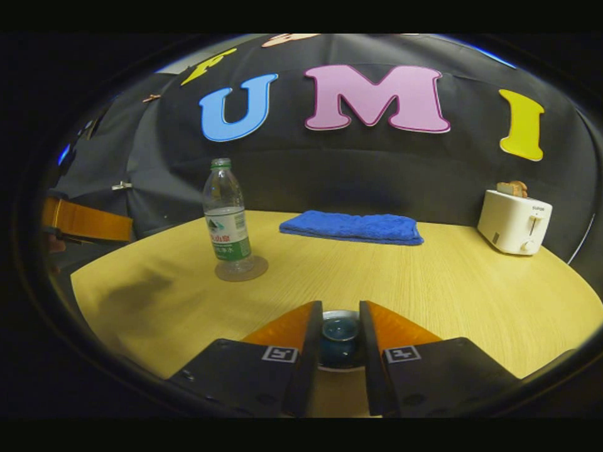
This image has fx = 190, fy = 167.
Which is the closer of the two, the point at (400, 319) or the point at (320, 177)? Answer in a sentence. Depth-wise, of the point at (400, 319) and the point at (320, 177), the nearer is the point at (400, 319).
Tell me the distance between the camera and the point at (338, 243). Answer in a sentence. The image puts the point at (338, 243) at a depth of 39.9 centimeters.
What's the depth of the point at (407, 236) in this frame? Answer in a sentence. The distance between the lens and the point at (407, 236) is 36.4 centimeters.
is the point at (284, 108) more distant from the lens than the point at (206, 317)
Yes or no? Yes.
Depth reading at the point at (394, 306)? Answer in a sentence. Looking through the camera, the point at (394, 306) is about 19.2 centimeters away.
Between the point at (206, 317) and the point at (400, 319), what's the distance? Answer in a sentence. distance from the point at (206, 317) to the point at (400, 319) is roughly 22.8 centimeters
